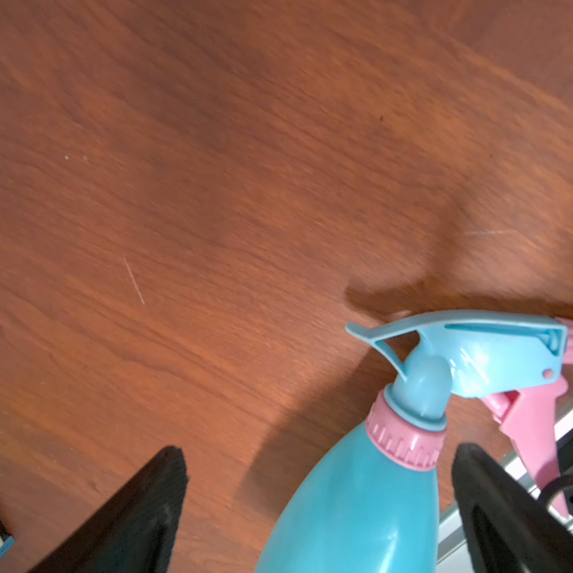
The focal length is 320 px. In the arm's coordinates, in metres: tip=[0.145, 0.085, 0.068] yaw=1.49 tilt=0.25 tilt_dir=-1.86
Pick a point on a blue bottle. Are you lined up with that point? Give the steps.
Blue bottle: pixel (358, 520)
Going straight down, the gripper lands at: (357, 337)
Error right in the picture ≈ 0.010 m
Error up in the picture ≈ -0.048 m
Picture right, in the arm's axes = (cos(yaw), sin(yaw)) = (cos(1.49), sin(1.49)) = (0.081, 0.997)
Picture up, in the arm's axes = (-sin(yaw), cos(yaw)) = (-0.997, 0.081)
Move = error right × picture right + error up × picture up = 0.010 × (0.081, 0.997) + (-0.048) × (-0.997, 0.081) = (0.049, 0.006) m
Goal = tip + move = (0.145, 0.085) + (0.049, 0.006) = (0.194, 0.091) m
Length of the move = √(0.049² + 0.006²) = 0.049 m
Lined up (within 0.02 m)? 0.049 ≥ 0.02, so no
